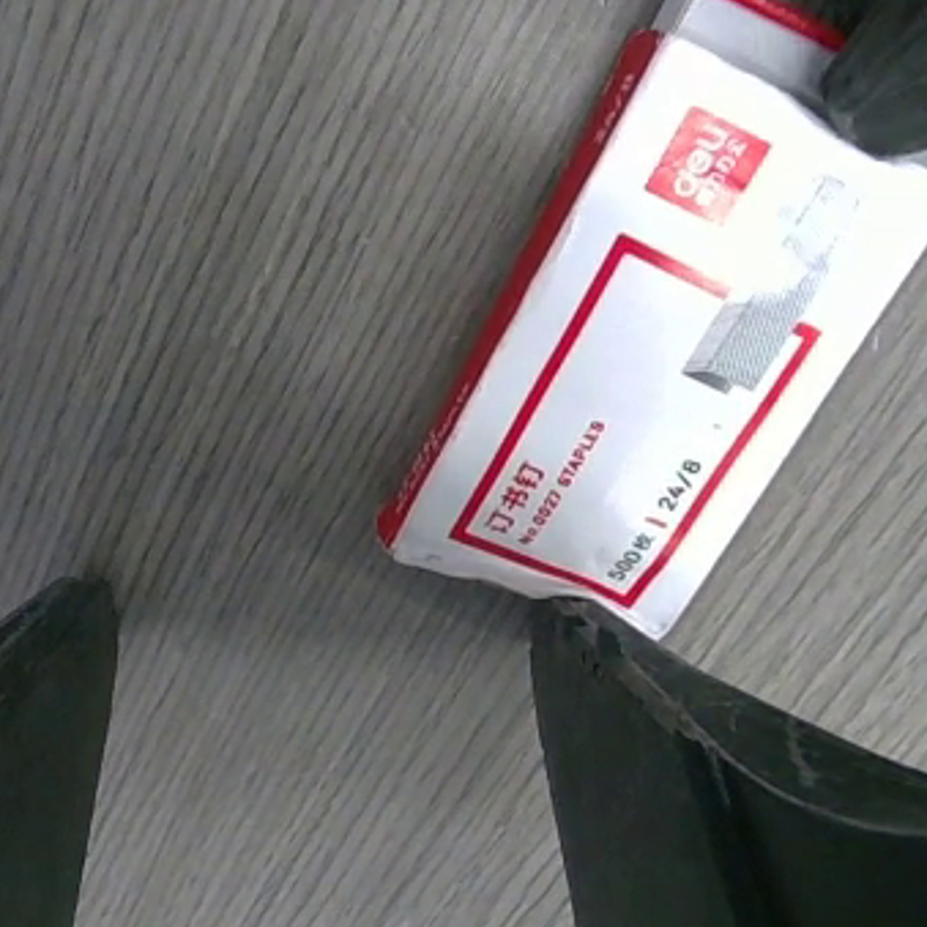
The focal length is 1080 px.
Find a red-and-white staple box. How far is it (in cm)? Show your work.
Position in the image: (671, 345)
Opposite edges: (538, 596), (836, 39)
Apparent size = sqrt((836 - 538)**2 + (596 - 39)**2) = 632 px
Physical size ~ 7.3 cm
Distance = focal length * physical size / apparent size = 1080 * 7.3 / 632 = 12.5 cm
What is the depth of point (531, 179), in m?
0.13
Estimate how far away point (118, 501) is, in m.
0.14
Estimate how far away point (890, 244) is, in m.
0.12
